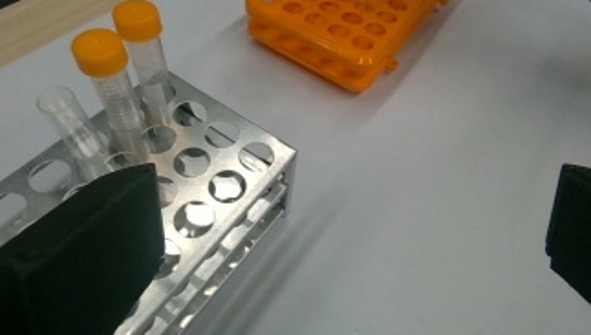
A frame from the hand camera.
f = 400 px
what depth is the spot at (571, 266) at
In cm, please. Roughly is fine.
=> ~8 cm
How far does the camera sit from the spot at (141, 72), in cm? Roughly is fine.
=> ~21 cm
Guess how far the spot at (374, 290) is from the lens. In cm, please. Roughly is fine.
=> ~26 cm
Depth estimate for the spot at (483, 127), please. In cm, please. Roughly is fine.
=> ~34 cm
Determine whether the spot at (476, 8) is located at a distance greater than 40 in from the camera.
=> no
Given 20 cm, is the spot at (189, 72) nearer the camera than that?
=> no
